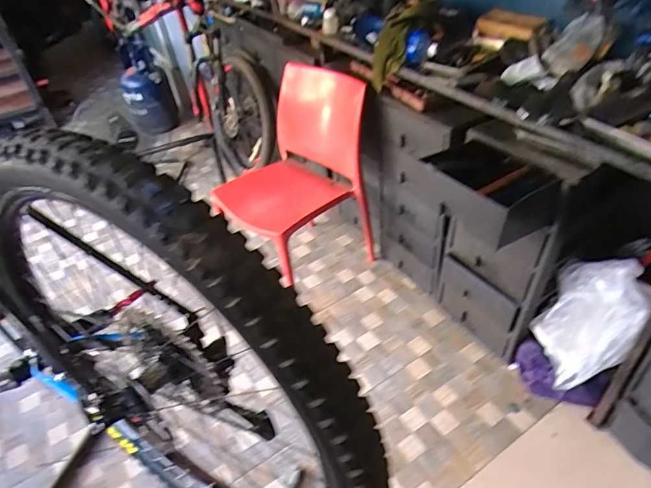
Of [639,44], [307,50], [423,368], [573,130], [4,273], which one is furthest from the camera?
[307,50]

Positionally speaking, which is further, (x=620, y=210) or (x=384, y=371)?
(x=384, y=371)

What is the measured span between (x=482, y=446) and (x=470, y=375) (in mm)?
244

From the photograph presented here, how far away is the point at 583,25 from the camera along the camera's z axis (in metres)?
1.28

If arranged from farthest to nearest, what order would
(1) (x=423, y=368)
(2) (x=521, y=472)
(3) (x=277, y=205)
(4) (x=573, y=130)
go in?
(3) (x=277, y=205) → (1) (x=423, y=368) → (2) (x=521, y=472) → (4) (x=573, y=130)

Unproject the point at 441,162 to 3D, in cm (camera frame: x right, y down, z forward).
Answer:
(33.8, -23.5, 135.3)

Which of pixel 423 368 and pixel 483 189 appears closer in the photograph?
pixel 483 189

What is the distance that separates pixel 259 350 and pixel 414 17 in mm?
1389

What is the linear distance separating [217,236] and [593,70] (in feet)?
4.05

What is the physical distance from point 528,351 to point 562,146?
0.71 meters

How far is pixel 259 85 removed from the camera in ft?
8.28

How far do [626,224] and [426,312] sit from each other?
2.440ft

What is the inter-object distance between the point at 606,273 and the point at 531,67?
1.930 feet

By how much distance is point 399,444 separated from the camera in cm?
147.0

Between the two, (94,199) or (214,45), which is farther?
(214,45)

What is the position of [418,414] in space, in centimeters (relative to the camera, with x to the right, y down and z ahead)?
(30.9, 56.5, 154.7)

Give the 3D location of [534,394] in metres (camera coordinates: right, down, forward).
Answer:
(0.689, 0.496, 1.537)

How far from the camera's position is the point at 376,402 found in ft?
5.22

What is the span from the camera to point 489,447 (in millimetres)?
1443

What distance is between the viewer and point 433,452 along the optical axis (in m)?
1.45

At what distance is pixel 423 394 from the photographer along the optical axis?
5.247 feet

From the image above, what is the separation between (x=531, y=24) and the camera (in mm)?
1589

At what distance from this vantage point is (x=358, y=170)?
1.86 m
